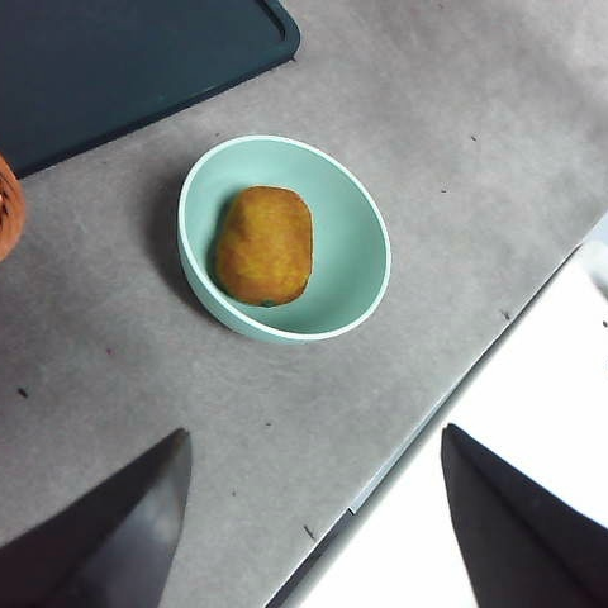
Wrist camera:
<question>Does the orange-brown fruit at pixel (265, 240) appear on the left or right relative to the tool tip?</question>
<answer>My answer: left.</answer>
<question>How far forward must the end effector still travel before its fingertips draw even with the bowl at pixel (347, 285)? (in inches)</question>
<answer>8.6 in in the pointing direction.</answer>
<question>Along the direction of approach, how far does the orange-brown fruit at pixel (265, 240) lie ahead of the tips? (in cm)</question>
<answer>Roughly 19.3 cm ahead of the tips.</answer>
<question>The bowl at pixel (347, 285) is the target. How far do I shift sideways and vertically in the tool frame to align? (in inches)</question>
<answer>Go 0.6 in to the right and 1.5 in down.</answer>
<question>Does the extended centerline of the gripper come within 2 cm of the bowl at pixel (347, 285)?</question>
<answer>No.</answer>
